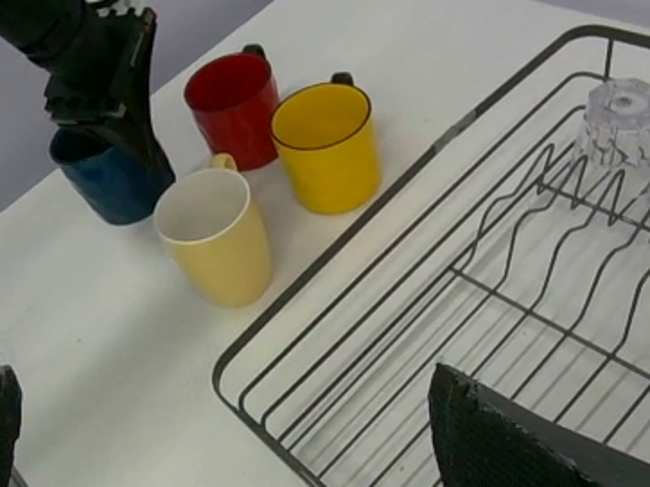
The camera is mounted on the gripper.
The red mug at (230, 94) is how far from the camera? Use millimetres. Reply in plain English.
The z-distance from the camera to the red mug at (230, 94) is 722 mm.
What is the length of the red mug at (230, 94) at its widest or tallest, whichever is longer? Use millimetres. Reply in plain English.
Along its longest axis, the red mug at (230, 94) measures 115 mm.
is the red mug at (230, 94) thinner than 40 mm across
Return a boolean.
False
Say the depth of the yellow mug at (324, 126). Use millimetres. Reply in plain English.
The camera's distance to the yellow mug at (324, 126) comes out to 652 mm.
Distance of the dark blue mug at (122, 189) from the lens? Use millimetres. Reply in plain English.
The scene depth at the dark blue mug at (122, 189) is 606 mm.
